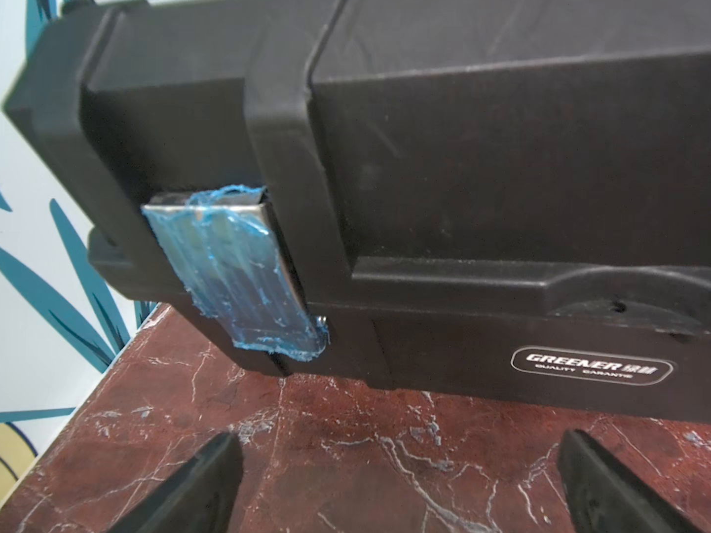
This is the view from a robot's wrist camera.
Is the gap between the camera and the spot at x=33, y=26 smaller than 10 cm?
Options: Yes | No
No

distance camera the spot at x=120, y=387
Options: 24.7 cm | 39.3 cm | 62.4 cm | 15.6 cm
24.7 cm

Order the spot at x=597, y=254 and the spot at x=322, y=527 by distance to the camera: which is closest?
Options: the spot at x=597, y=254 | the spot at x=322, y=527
the spot at x=597, y=254

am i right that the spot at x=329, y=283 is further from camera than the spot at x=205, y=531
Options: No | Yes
Yes

